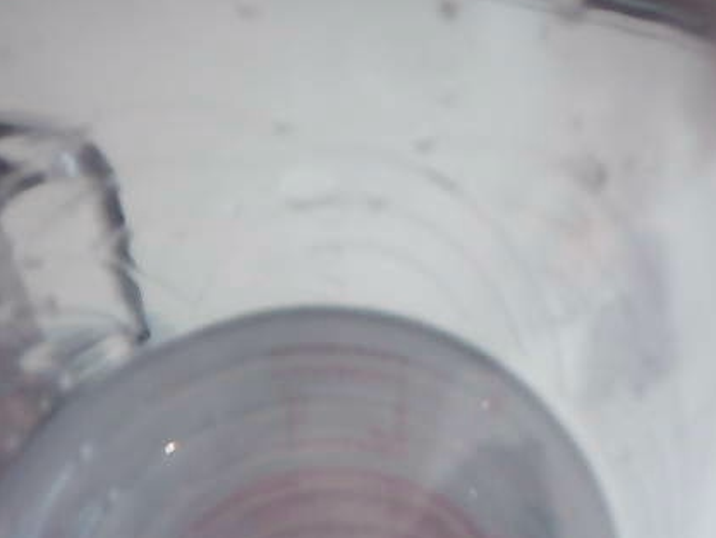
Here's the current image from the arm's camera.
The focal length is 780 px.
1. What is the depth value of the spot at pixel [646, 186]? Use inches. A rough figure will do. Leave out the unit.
13
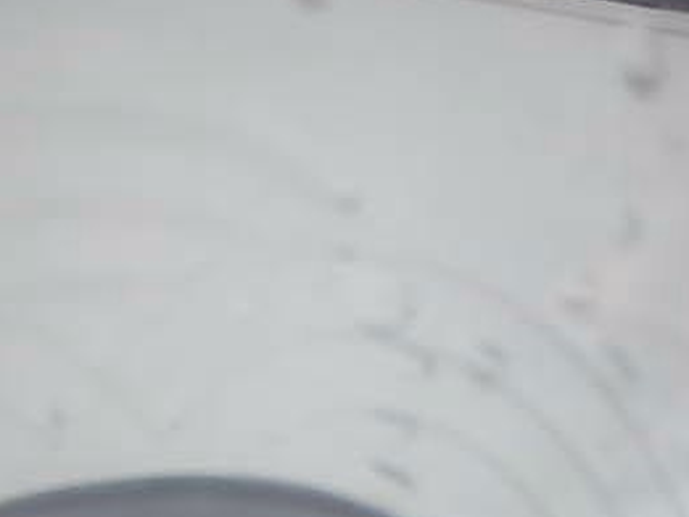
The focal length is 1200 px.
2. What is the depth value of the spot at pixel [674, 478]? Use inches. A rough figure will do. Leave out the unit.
10
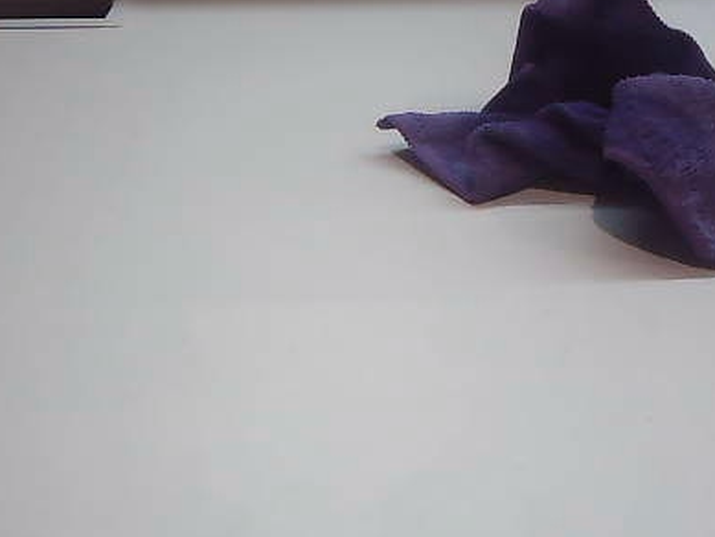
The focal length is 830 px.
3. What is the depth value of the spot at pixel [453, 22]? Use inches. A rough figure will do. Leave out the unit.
24
